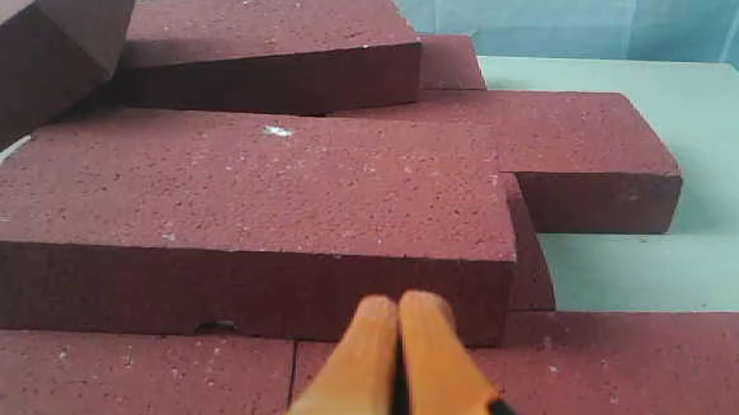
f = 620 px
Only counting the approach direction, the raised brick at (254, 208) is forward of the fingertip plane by 153 mm.
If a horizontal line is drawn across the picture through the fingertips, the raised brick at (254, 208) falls above it.
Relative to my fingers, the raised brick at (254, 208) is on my left.
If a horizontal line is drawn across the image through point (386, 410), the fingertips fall above it.
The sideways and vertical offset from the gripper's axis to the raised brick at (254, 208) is 64 mm left and 39 mm down.
